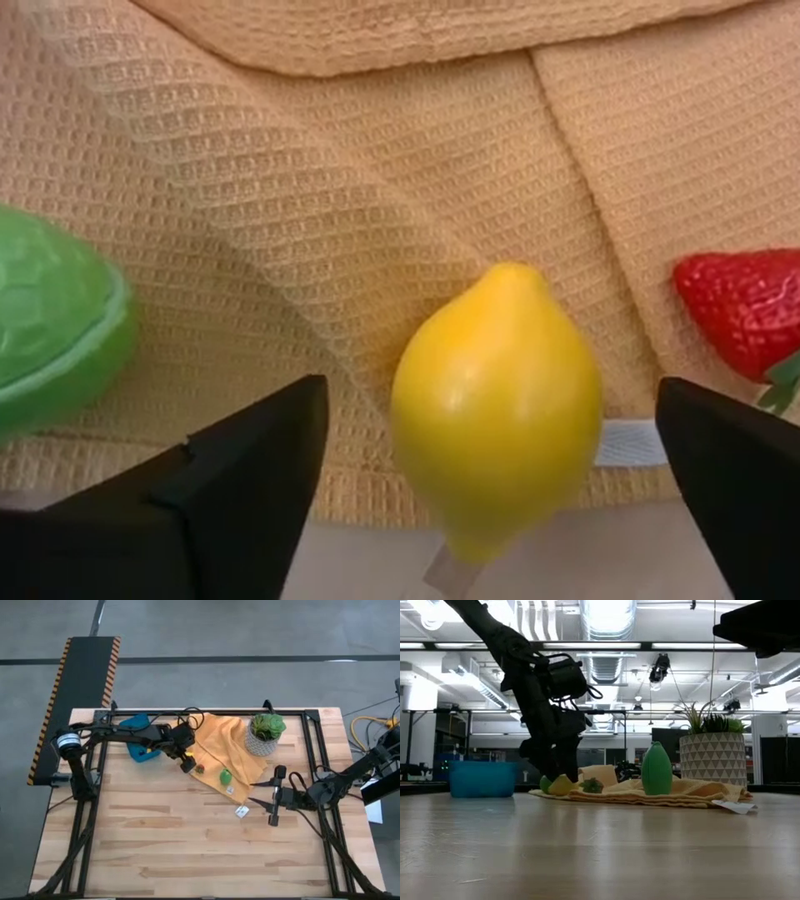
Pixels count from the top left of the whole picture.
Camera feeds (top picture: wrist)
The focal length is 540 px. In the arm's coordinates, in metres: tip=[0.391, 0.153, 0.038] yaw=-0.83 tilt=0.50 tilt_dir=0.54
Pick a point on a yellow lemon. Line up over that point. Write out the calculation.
Yellow lemon: at (495, 405)
Spot straight below the gripper: (495, 400)
Error right in the image ≈ -0.002 m
Error up in the image ≈ -0.001 m
Image right, in the arm's axes = (cos(yaw), sin(yaw)) = (cos(-0.83), sin(-0.83)) = (0.675, -0.738)
Image up, in the arm's axes = (-sin(yaw), cos(yaw)) = (0.738, 0.675)
Move = error right · image right + error up · image up = -0.002 · (0.675, -0.738) + (-0.001) · (0.738, 0.675) = (-0.002, 0.001) m
New position = tip + move = (0.391, 0.153) + (-0.002, 0.001) = (0.389, 0.154) m
Length of the move = √((-0.002)² + 0.001²) = 0.002 m
Lined up before the move (within 0.02 m)? 0.002 < 0.02, so yes
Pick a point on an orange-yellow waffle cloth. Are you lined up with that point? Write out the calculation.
Orange-yellow waffle cloth: at (325, 199)
Spot straight below the gripper: (495, 400)
Error right in the image ≈ -0.035 m
Error up in the image ≈ 0.040 m
Image right, in the arm's axes = (cos(yaw), sin(yaw)) = (cos(-0.83), sin(-0.83)) = (0.675, -0.738)
Image up, in the arm's axes = (-sin(yaw), cos(yaw)) = (0.738, 0.675)
Move = error right · image right + error up · image up = -0.035 · (0.675, -0.738) + 0.040 · (0.738, 0.675) = (0.006, 0.053) m
New position = tip + move = (0.391, 0.153) + (0.006, 0.053) = (0.397, 0.206) m
Length of the move = √(0.006² + 0.053²) = 0.053 m
Lined up (within 0.02 m)? 0.053 ≥ 0.02, so no
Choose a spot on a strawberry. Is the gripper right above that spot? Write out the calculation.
Strawberry: at (767, 312)
Spot straight below the gripper: (495, 400)
Error right in the image ≈ 0.059 m
Error up in the image ≈ 0.018 m
Image right, in the arm's axes = (cos(yaw), sin(yaw)) = (cos(-0.83), sin(-0.83)) = (0.675, -0.738)
Image up, in the arm's axes = (-sin(yaw), cos(yaw)) = (0.738, 0.675)
Move = error right · image right + error up · image up = 0.059 · (0.675, -0.738) + 0.018 · (0.738, 0.675) = (0.053, -0.031) m
New position = tip + move = (0.391, 0.153) + (0.053, -0.031) = (0.444, 0.122) m
Length of the move = √(0.053² + (-0.031)²) = 0.061 m
Lined up (within 0.02 m)? 0.061 ≥ 0.02, so no
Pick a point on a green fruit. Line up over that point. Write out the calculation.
Green fruit: at (0, 340)
Spot straight below the gripper: (495, 400)
Error right in the image ≈ -0.085 m
Error up in the image ≈ 0.010 m
Image right, in the arm's axes = (cos(yaw), sin(yaw)) = (cos(-0.83), sin(-0.83)) = (0.675, -0.738)
Image up, in the arm's axes = (-sin(yaw), cos(yaw)) = (0.738, 0.675)
Move = error right · image right + error up · image up = -0.085 · (0.675, -0.738) + 0.010 · (0.738, 0.675) = (-0.050, 0.069) m
New position = tip + move = (0.391, 0.153) + (-0.050, 0.069) = (0.341, 0.222) m
Length of the move = √((-0.050)² + 0.069²) = 0.085 m
Lined up before the move (within 0.02 m)? 0.085 ≥ 0.02, so no
